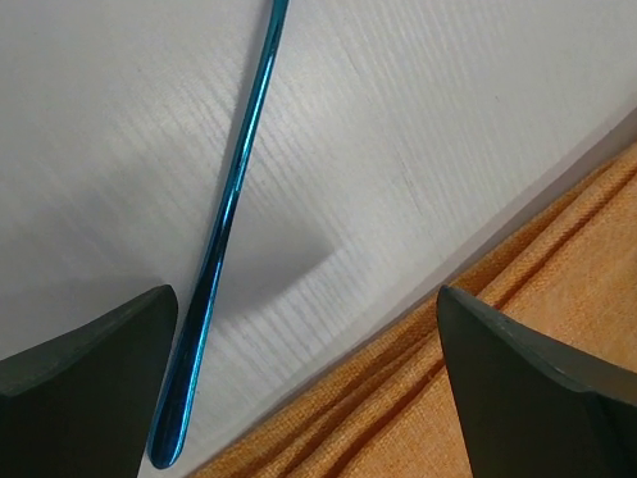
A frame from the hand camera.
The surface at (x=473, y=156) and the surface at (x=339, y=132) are 60 mm apart.
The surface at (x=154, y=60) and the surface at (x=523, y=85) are 141 mm apart.
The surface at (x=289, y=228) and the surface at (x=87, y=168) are 63 mm apart.
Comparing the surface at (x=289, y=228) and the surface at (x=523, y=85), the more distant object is the surface at (x=523, y=85).
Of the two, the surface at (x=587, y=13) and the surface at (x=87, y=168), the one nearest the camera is the surface at (x=87, y=168).
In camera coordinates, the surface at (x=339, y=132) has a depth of 167 mm.
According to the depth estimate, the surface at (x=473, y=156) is 195 mm from the camera.
